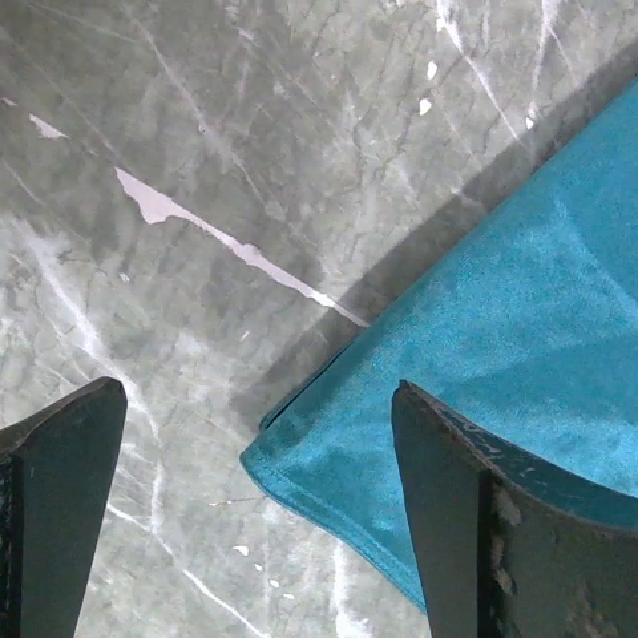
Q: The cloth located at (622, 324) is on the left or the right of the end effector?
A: right
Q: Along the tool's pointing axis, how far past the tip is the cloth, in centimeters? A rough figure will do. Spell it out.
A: five centimetres
